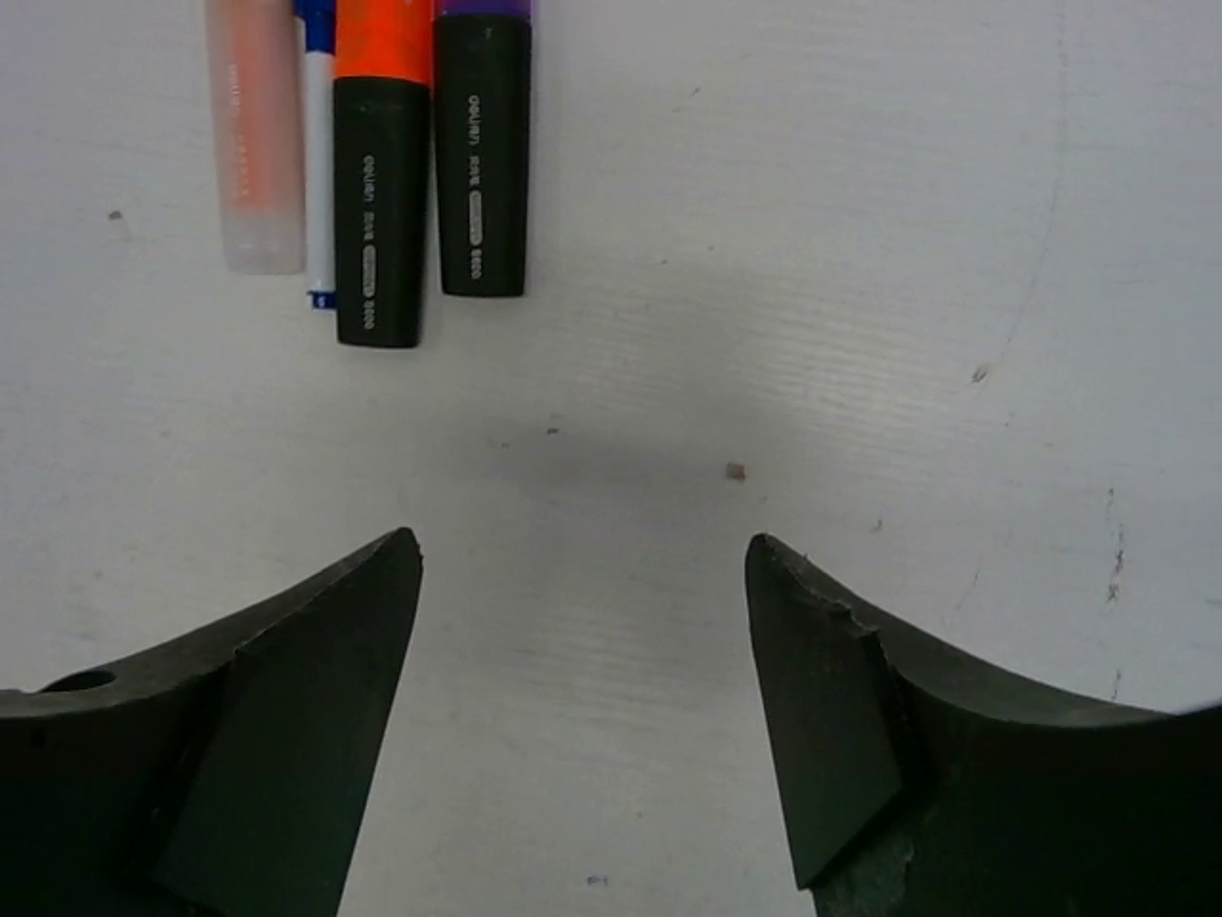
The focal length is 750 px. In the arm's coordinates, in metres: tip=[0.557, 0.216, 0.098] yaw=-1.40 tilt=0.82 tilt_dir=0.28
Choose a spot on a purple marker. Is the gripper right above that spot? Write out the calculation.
Purple marker: at (482, 37)
Spot straight below the gripper: (622, 505)
Offset right in the picture ~ -0.035 m
Offset up in the picture ~ 0.127 m
Picture right, in the arm's axes = (cos(yaw), sin(yaw)) = (cos(-1.40), sin(-1.40)) = (0.170, -0.985)
Picture up, in the arm's axes = (-sin(yaw), cos(yaw)) = (0.985, 0.170)
Move = offset right * picture right + offset up * picture up = -0.035 * (0.170, -0.985) + 0.127 * (0.985, 0.170) = (0.119, 0.056) m
Target = tip + move = (0.557, 0.216) + (0.119, 0.056) = (0.676, 0.272) m
Length of the move = sqrt(0.119**2 + 0.056**2) = 0.132 m
Lined up (within 0.02 m)? 0.132 >= 0.02, so no
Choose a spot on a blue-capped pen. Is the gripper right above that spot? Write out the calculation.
Blue-capped pen: at (325, 262)
Spot straight below the gripper: (622, 505)
Offset right in the picture ~ -0.088 m
Offset up in the picture ~ 0.072 m
Picture right, in the arm's axes = (cos(yaw), sin(yaw)) = (cos(-1.40), sin(-1.40)) = (0.170, -0.985)
Picture up, in the arm's axes = (-sin(yaw), cos(yaw)) = (0.985, 0.170)
Move = offset right * picture right + offset up * picture up = -0.088 * (0.170, -0.985) + 0.072 * (0.985, 0.170) = (0.056, 0.099) m
Target = tip + move = (0.557, 0.216) + (0.056, 0.099) = (0.613, 0.315) m
Length of the move = sqrt(0.056**2 + 0.099**2) = 0.114 m
Lined up (within 0.02 m)? 0.114 >= 0.02, so no
